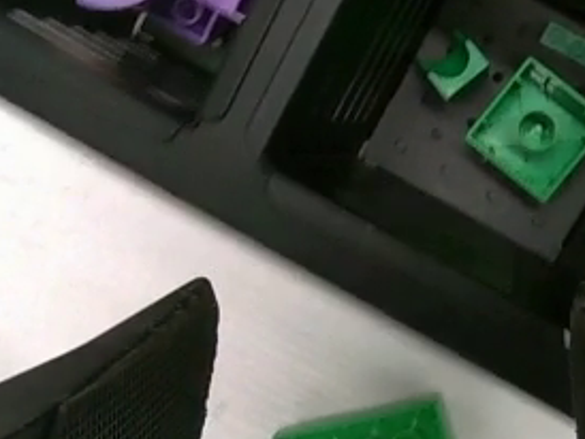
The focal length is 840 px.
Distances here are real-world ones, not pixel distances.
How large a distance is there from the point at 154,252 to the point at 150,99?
14.2 centimetres

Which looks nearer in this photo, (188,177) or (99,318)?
(188,177)

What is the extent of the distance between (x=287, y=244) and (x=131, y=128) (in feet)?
0.139

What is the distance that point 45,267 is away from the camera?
0.346 meters

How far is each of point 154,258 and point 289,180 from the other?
162mm

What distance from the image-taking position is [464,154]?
0.274 meters

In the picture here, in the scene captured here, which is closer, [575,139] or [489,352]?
[489,352]

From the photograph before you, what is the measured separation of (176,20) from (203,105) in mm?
100

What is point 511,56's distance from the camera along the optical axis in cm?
26.6

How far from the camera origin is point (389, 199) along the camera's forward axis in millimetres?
225

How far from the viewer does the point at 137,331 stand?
12.2 cm

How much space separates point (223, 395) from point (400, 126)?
5.02 inches

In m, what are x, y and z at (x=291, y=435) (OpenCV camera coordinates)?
(0.000, 0.079, 0.311)

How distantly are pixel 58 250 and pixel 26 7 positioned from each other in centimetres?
13.5

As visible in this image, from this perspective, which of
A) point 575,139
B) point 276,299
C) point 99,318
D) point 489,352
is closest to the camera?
point 489,352

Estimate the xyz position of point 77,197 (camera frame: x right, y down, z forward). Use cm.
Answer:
(-8.1, -0.9, 33.9)

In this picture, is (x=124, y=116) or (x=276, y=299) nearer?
(x=124, y=116)

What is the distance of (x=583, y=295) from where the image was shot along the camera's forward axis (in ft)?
0.440

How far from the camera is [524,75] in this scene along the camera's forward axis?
9.99 inches

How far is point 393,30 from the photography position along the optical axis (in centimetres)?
23.0

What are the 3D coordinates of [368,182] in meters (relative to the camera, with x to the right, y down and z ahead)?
(0.022, -0.011, 0.237)

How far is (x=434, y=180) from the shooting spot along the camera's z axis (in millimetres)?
278

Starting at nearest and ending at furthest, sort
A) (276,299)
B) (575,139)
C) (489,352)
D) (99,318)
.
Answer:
(489,352) < (575,139) < (276,299) < (99,318)
